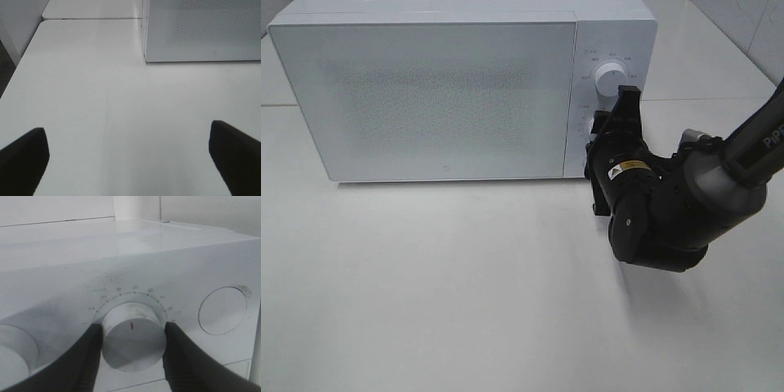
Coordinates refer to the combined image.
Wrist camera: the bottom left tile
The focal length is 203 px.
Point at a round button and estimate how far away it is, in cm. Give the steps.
Pixel: (222, 310)
Opposite edges: (210, 334), (233, 286)
Span in the image = sqrt((233 - 210)^2 + (334 - 286)^2) = 53 px
Physical span: about 3.6 cm
Distance from the camera = focal length * physical span / span in the image = 203 * 3.6 / 53 = 13.8 cm
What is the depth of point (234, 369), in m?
0.16
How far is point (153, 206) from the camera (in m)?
0.39
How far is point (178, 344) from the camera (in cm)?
9.4
